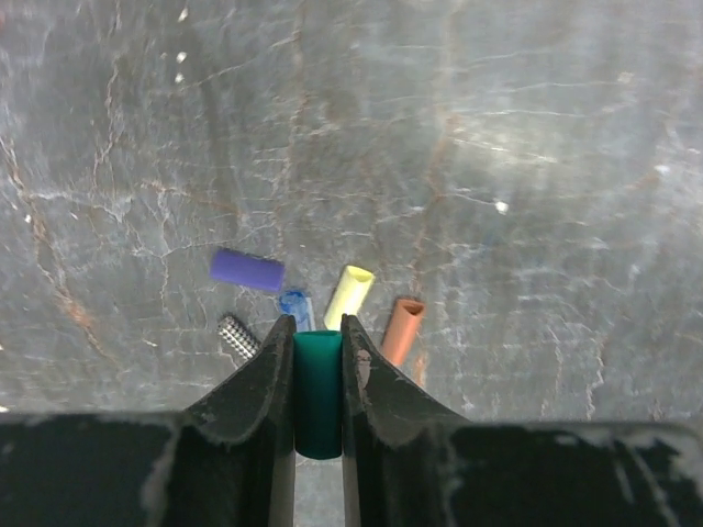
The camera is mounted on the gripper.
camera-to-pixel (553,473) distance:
3 cm
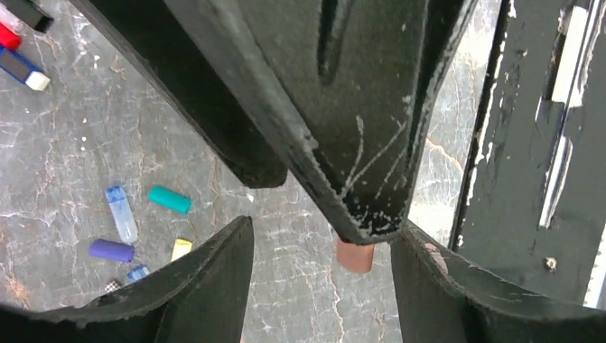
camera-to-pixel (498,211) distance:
30 cm
